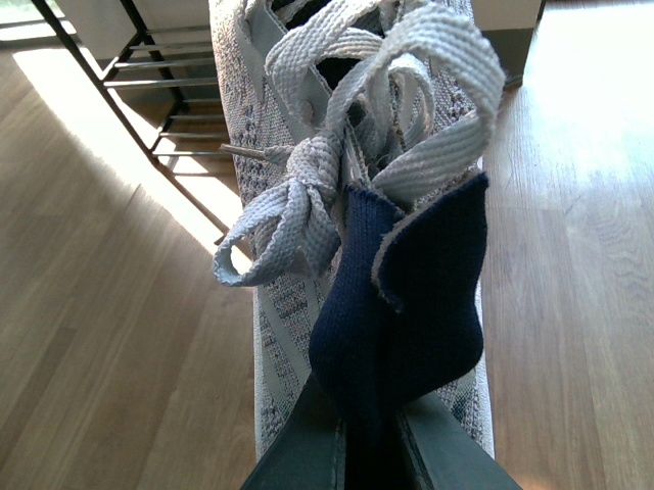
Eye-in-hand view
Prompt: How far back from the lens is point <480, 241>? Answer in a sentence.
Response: Point <480, 241> appears at a camera distance of 61 millimeters.

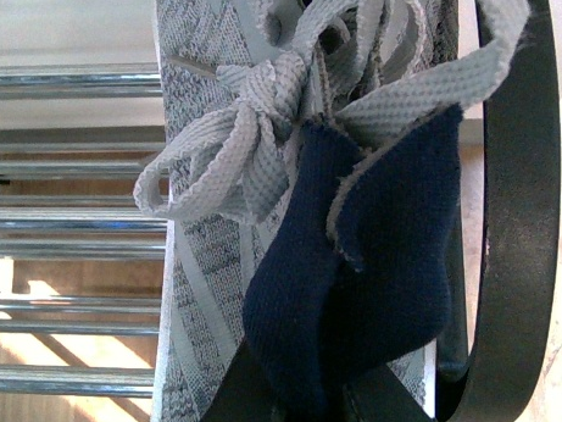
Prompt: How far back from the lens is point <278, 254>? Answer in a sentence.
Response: Point <278, 254> appears at a camera distance of 64 millimeters.

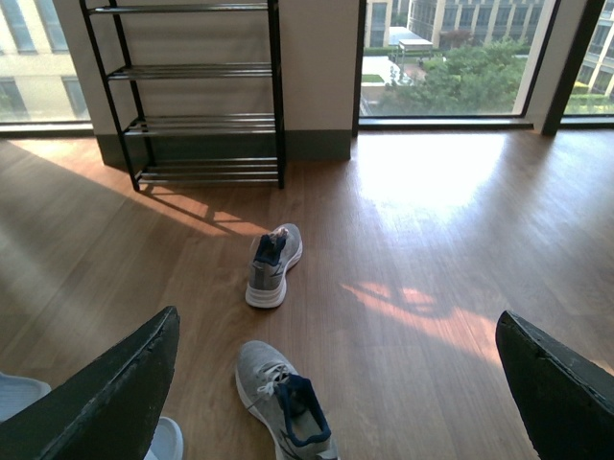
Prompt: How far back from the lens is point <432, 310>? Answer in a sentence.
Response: Point <432, 310> appears at a camera distance of 798 millimeters.

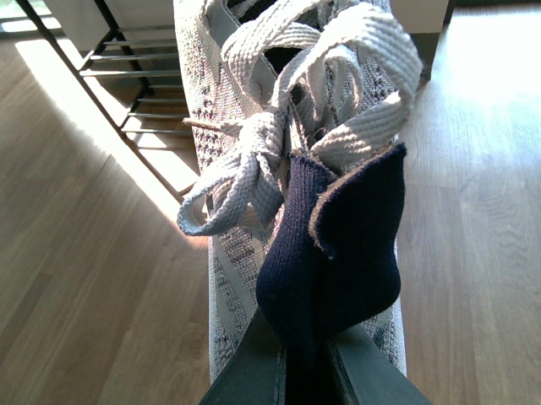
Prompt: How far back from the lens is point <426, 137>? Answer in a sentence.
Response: Point <426, 137> appears at a camera distance of 743 millimeters.

